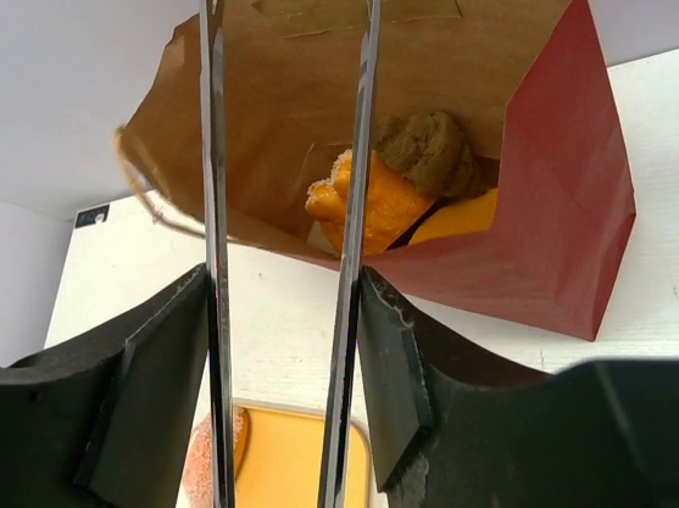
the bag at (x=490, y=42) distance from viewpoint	290 millimetres.
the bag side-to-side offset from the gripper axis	118 millimetres right.
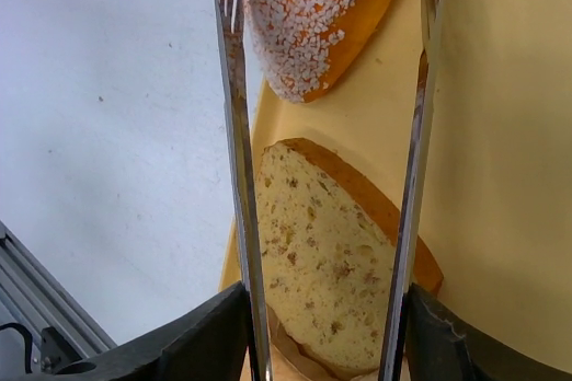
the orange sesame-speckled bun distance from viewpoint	163 millimetres.
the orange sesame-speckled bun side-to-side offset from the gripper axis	7 millimetres left.
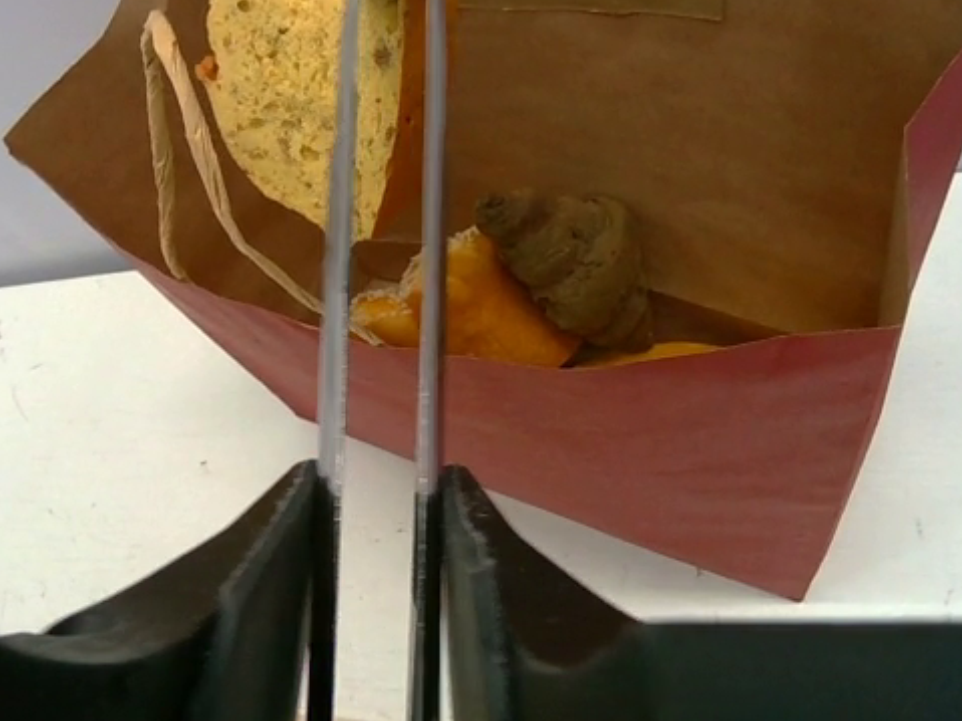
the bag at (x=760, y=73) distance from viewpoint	286 millimetres.
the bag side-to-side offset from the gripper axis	132 millimetres right.
